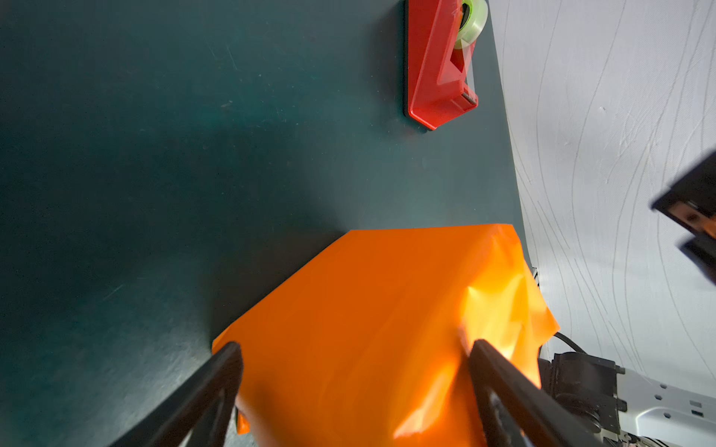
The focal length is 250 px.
- Does the red tape dispenser appear on the left or right relative to the tool tip?
- The red tape dispenser lies to the gripper's right.
- how far forward must the claw go to be level with the red tape dispenser
- Ignoring sideways offset, the red tape dispenser is ahead of the fingertips along the approach axis by 26.8 cm.
- how about the red tape dispenser, up or down from the gripper's centerline in the gripper cam?
- To face the red tape dispenser head-on, the arm should shift in its camera frame up.
